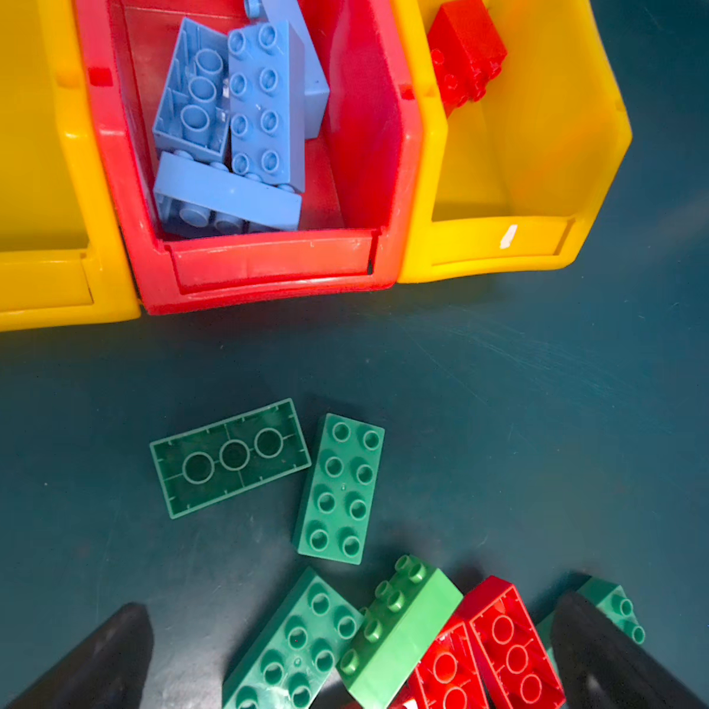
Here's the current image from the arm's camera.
[request] If you index the photo as a matrix with rows counted from the top, does the light green brick at [411, 609] sit in a later row than the light blue plastic brick at [266, 48]?
[reply] yes
[request] If this picture were rotated 180 degrees, would the light blue plastic brick at [266, 48] end up to the right or left of the light green brick at [411, 609]?
[reply] right
[request] In OpenGL-style texture coordinates with v = 0 at the bottom of the image, which has the greater v, the light green brick at [411, 609] or the light blue plastic brick at [266, 48]?
[reply] the light blue plastic brick
[request] For a person facing the camera, which one is on their left, the light blue plastic brick at [266, 48] or the light green brick at [411, 609]?
[reply] the light green brick
